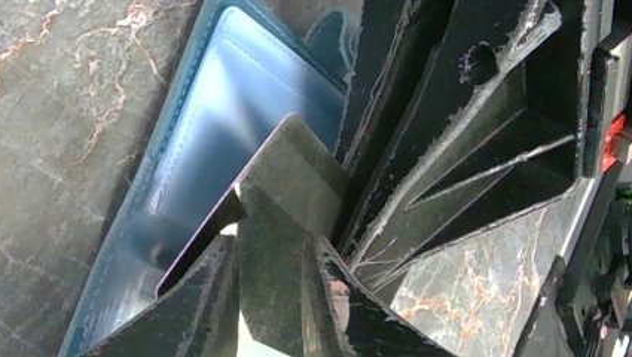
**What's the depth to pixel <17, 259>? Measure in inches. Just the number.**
5.3

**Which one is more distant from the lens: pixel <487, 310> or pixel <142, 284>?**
pixel <487, 310>

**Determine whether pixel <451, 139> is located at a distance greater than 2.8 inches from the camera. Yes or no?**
Yes

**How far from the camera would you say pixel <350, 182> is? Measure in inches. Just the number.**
6.9

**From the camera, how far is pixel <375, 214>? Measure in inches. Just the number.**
6.7

